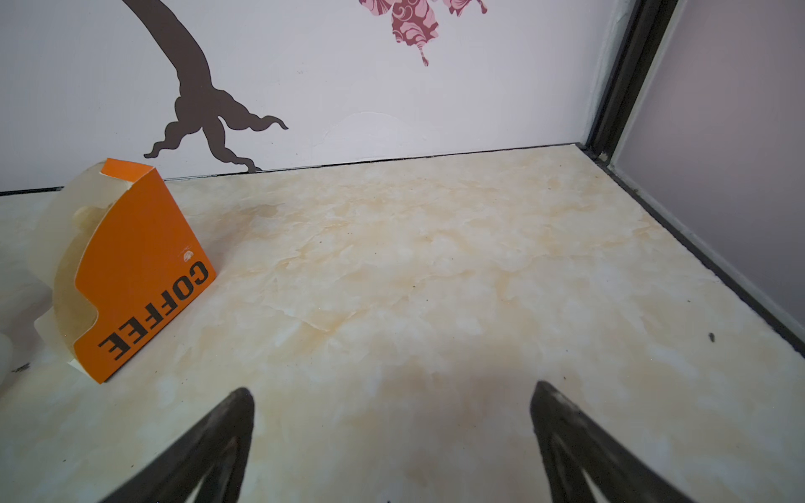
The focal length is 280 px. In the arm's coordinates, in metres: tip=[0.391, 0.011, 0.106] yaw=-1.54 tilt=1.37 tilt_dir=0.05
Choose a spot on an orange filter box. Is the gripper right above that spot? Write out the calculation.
Orange filter box: pixel (118, 257)
Spot straight below the gripper: (405, 484)
Gap right in the image ≈ -0.193 m
Gap up in the image ≈ 0.108 m
Image right, in the arm's axes = (cos(yaw), sin(yaw)) = (cos(-1.54), sin(-1.54)) = (0.031, -1.000)
Image up, in the arm's axes = (-sin(yaw), cos(yaw)) = (1.000, 0.031)
Move = gap right * image right + gap up * image up = -0.193 * (0.031, -1.000) + 0.108 * (1.000, 0.031) = (0.102, 0.196) m
Goal = tip + move = (0.391, 0.011) + (0.102, 0.196) = (0.493, 0.207) m
Distance to move = sqrt(0.102^2 + 0.196^2) = 0.221 m
Lined up (within 0.02 m)? 0.221 >= 0.02, so no
